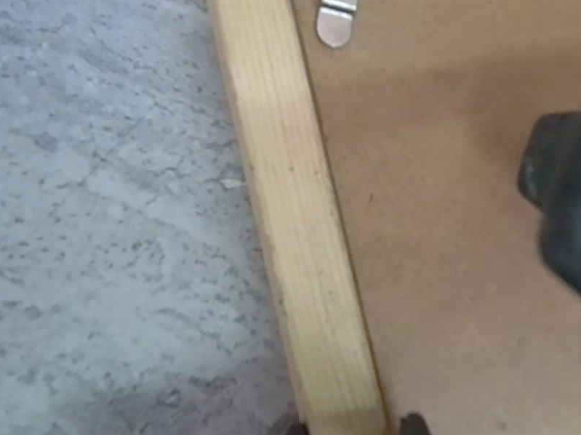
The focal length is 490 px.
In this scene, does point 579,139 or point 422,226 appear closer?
point 579,139

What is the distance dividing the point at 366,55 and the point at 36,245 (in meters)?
0.077

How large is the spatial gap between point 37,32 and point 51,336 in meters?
0.058

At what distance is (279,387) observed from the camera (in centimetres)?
11.3

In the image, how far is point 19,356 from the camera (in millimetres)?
106

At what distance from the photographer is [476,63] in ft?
0.353

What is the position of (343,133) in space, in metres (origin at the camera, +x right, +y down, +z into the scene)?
(0.012, -0.017, 0.104)

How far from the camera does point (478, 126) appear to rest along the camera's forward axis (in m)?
0.108

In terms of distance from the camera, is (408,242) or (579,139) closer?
(579,139)

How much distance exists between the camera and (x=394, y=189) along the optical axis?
0.106 metres

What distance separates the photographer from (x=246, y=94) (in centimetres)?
9.2

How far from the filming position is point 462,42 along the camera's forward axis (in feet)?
0.352

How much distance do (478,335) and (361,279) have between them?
0.030 m

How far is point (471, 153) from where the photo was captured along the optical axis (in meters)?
0.108

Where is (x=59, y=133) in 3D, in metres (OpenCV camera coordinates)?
(-0.046, -0.017, 0.107)

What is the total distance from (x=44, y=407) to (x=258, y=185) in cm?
5.9

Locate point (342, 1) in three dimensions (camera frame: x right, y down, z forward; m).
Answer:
(0.011, -0.044, 0.102)

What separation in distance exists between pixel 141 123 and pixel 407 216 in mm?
60

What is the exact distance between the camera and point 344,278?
94mm
